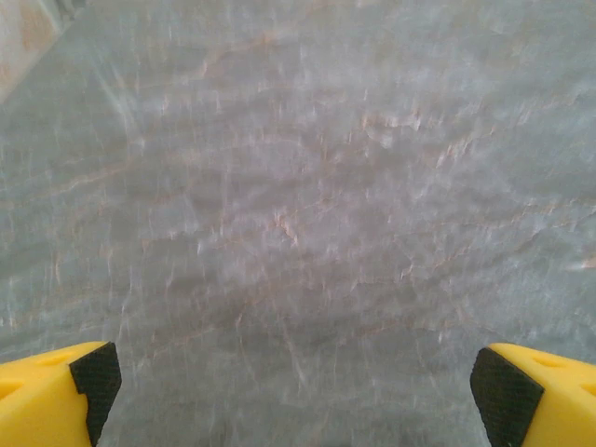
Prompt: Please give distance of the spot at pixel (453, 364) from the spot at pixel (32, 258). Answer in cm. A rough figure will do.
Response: about 21 cm

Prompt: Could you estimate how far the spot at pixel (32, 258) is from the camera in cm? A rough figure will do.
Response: about 19 cm

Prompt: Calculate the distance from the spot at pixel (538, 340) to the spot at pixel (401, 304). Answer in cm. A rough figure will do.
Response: about 6 cm

